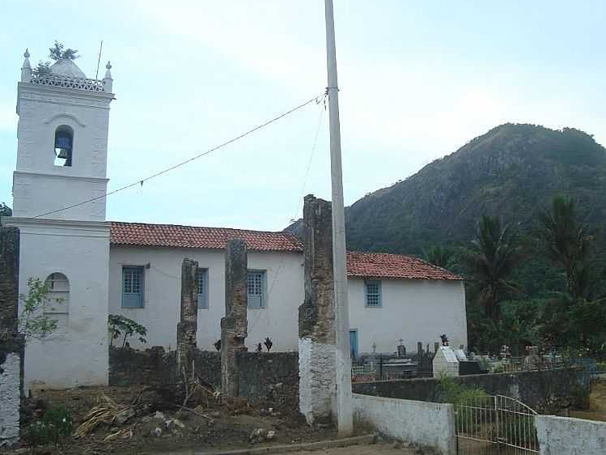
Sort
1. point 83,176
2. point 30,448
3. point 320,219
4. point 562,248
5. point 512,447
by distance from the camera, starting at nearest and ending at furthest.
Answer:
point 512,447 < point 30,448 < point 320,219 < point 83,176 < point 562,248

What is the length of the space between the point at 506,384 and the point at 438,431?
6.84 metres

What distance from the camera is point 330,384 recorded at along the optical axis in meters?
13.5

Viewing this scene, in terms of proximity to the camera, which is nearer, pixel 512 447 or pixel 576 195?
pixel 512 447

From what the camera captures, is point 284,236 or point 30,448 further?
point 284,236

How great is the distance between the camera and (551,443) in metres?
8.33

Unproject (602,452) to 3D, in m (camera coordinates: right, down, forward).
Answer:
(3.47, 2.60, 7.63)

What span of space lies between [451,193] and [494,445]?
56.9 metres

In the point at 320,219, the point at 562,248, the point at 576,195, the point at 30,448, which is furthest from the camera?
the point at 576,195

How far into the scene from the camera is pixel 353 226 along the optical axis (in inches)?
2531

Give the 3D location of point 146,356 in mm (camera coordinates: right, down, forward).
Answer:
(-5536, 4552, 23074)

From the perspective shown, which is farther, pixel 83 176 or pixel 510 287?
pixel 510 287

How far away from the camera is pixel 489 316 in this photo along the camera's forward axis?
3997cm

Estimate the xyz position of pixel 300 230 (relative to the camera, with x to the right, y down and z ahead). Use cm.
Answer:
(-16, 19, 4369)

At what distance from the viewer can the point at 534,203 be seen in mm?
55314

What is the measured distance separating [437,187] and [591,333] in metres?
36.9

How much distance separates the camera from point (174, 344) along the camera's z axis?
2714cm

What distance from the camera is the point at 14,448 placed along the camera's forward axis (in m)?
12.4

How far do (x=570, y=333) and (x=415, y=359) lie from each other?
10082 millimetres

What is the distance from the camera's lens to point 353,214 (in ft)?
230

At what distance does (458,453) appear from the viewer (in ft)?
33.3

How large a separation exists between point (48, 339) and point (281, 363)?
34.9 feet

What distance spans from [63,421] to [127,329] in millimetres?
13006
